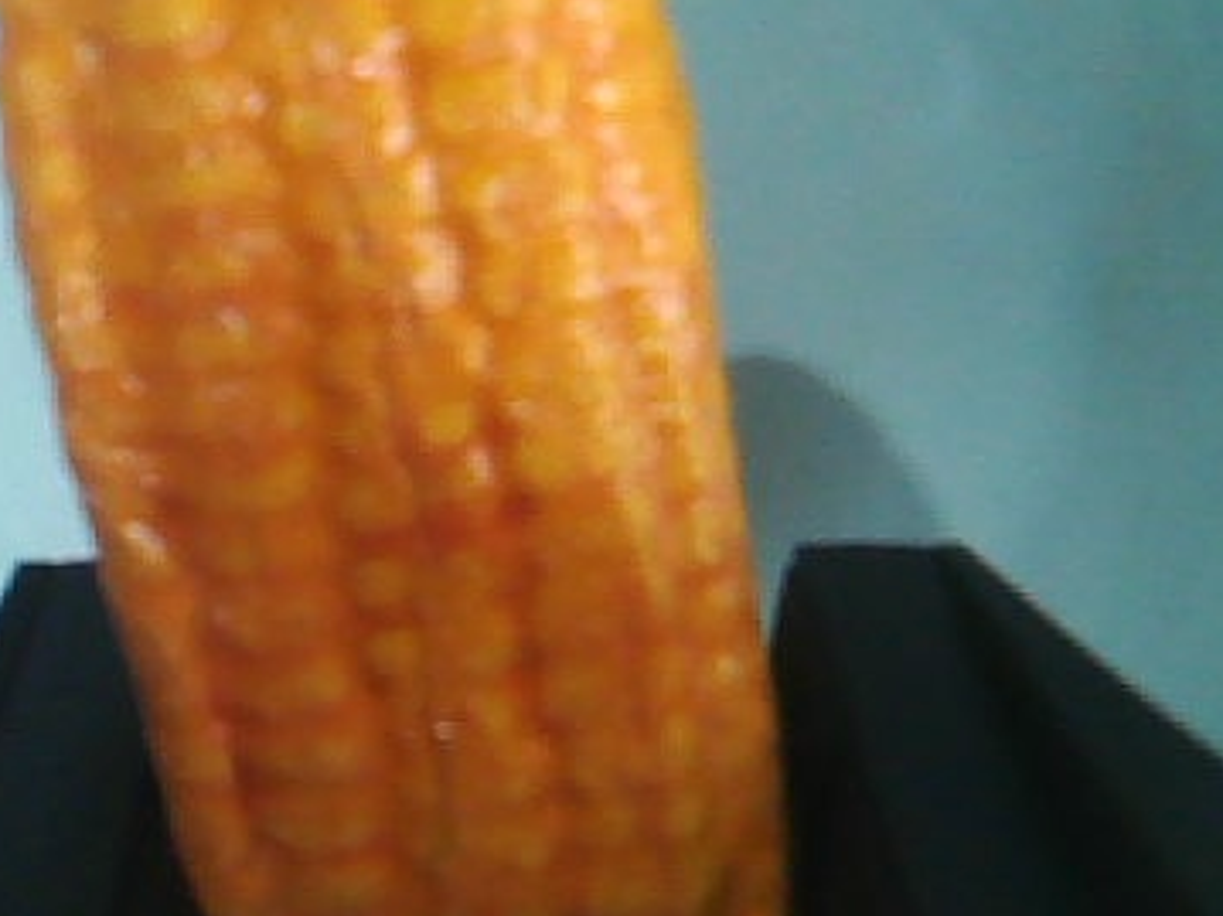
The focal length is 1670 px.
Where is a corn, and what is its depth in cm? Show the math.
Position in the image: (342, 93)
Edges: (42, 324), (703, 224)
Size in pixels = sqrt((703 - 42)**2 + (324 - 224)**2) = 669 px
Actual size ~ 3.5 cm
Depth = focal length * actual size / size in pixels = 1670 * 3.5 / 669 = 8.7 cm
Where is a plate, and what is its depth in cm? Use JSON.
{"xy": [1085, 188], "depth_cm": 18.4}
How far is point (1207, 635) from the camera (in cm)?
17.0
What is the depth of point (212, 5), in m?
0.083
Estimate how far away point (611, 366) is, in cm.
8.5
